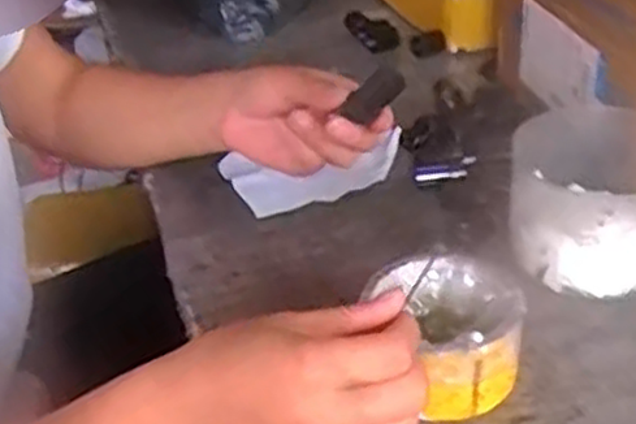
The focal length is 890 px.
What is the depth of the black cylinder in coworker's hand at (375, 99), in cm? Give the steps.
Edge pixels: (398, 70), (348, 121)
Real size ~ 4.5 cm
Apparent size = sqrt((398 - 348)**2 + (121 - 70)**2) = 71 px
Distance = focal length * real size / apparent size = 890 * 4.5 / 71 = 56.4 cm
